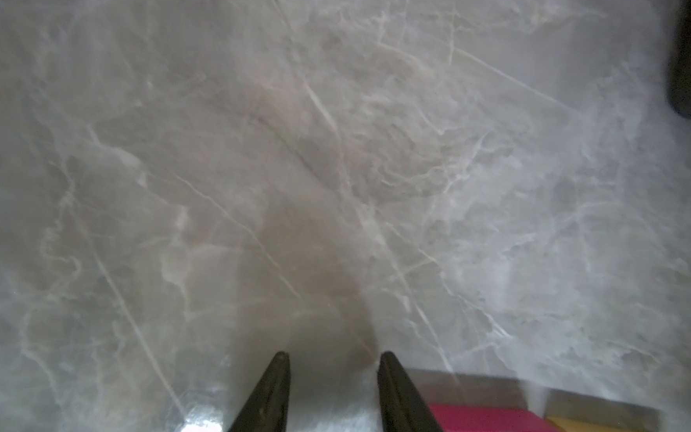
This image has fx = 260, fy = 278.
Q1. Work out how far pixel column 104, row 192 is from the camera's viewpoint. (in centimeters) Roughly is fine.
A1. Depth: 9cm.

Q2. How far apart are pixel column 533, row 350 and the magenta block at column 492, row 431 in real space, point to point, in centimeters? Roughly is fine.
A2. That's roughly 4cm.

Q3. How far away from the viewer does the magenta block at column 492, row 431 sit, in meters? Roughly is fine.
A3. It's about 0.10m away.

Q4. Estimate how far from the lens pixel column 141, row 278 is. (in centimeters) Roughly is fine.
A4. Around 9cm.

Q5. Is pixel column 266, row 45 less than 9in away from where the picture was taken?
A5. Yes.

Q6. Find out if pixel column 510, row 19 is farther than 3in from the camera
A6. Yes.

